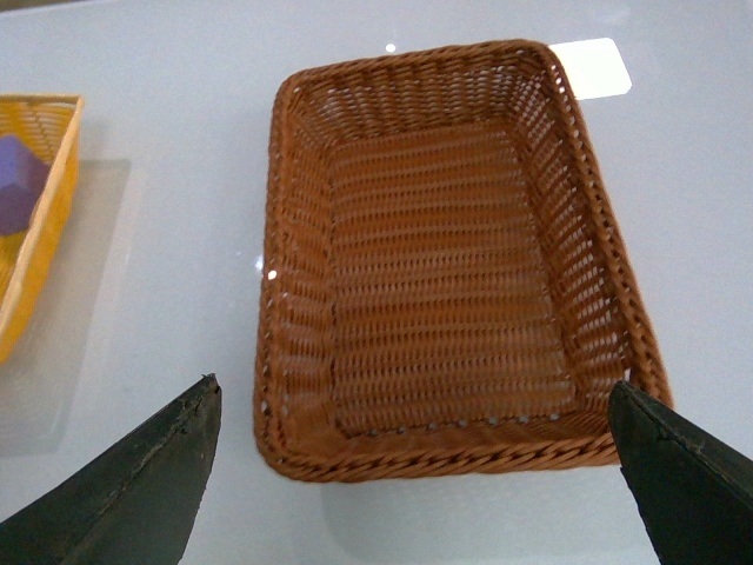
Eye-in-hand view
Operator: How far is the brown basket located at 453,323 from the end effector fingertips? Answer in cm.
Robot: 26.2 cm
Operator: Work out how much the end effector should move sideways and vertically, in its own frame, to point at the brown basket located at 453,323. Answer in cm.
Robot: right: 5.0 cm; down: 13.2 cm
